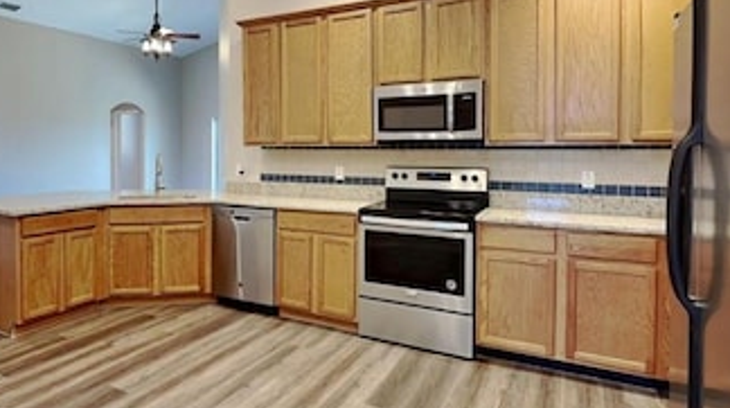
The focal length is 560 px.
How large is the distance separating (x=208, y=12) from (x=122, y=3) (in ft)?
4.13

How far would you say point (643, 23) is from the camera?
11.6 feet

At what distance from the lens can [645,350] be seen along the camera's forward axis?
3.36 meters

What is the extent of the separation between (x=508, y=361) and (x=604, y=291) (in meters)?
0.69

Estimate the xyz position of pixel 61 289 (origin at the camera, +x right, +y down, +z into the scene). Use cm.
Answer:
(-222, 63, 373)

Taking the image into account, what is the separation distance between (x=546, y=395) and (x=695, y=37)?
2.20 meters

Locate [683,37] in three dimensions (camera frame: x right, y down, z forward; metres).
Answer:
(0.87, -0.48, 1.76)

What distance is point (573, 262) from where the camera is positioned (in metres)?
3.46

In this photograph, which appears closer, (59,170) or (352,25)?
(352,25)

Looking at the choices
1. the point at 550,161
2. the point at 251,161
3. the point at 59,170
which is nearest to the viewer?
the point at 550,161

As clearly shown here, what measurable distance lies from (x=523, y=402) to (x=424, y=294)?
0.88m

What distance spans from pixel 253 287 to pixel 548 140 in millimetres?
2328

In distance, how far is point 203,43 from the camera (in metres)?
9.55

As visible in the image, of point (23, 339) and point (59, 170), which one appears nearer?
point (23, 339)

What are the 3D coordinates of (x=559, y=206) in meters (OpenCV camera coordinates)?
(1.23, 0.00, 4.04)

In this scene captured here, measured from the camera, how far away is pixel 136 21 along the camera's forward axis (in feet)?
24.7

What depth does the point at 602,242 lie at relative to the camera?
133 inches

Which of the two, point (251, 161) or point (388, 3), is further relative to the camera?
point (251, 161)

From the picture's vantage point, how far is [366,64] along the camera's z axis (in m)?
4.27

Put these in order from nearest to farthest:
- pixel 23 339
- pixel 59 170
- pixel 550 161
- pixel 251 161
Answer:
pixel 23 339 < pixel 550 161 < pixel 251 161 < pixel 59 170

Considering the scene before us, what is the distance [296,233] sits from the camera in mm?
4186

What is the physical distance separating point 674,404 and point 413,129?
255cm

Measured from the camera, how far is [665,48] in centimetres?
351
